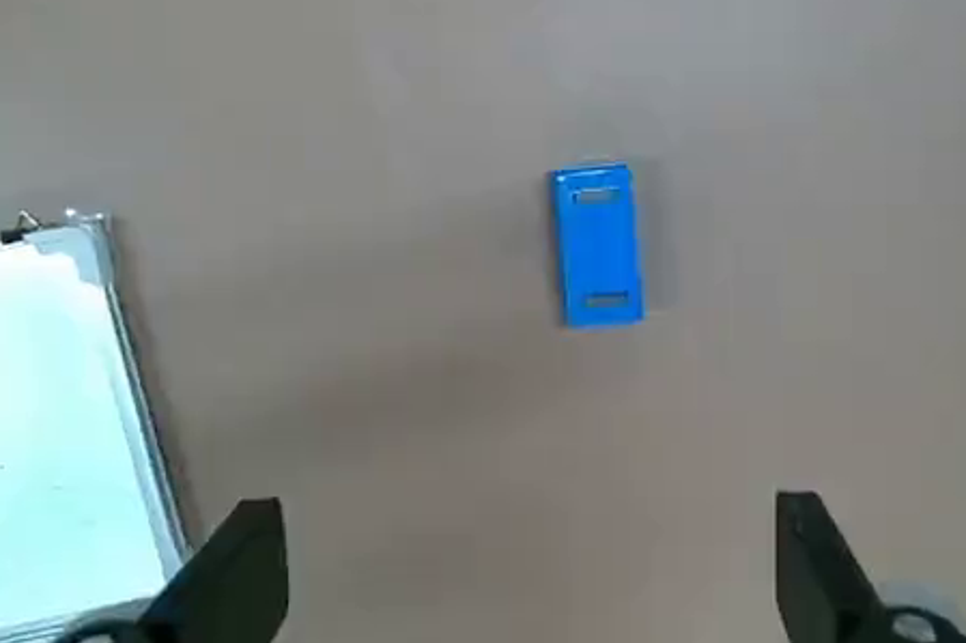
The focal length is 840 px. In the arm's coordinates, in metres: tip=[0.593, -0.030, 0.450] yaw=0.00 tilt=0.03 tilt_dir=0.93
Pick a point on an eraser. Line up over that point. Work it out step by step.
Eraser: pixel (597, 248)
Where the gripper would land: (561, 236)
Offset right in the picture: about 0.024 m
Offset up in the picture: about -0.009 m
Picture right, in the arm's axes = (cos(yaw), sin(yaw)) = (cos(0.00), sin(0.00)) = (1.000, 0.000)
Picture up, in the arm's axes = (-sin(yaw), cos(yaw)) = (0.000, 1.000)
Move = offset right * picture right + offset up * picture up = 0.024 * (1.000, 0.000) + (-0.009) * (0.000, 1.000) = (0.024, -0.009) m
New position = tip + move = (0.593, -0.030) + (0.024, -0.009) = (0.617, -0.039) m
Length of the move = sqrt(0.024^2 + (-0.009)^2) = 0.026 m
Lined up before the move (within 0.02 m)? 0.026 >= 0.02, so no
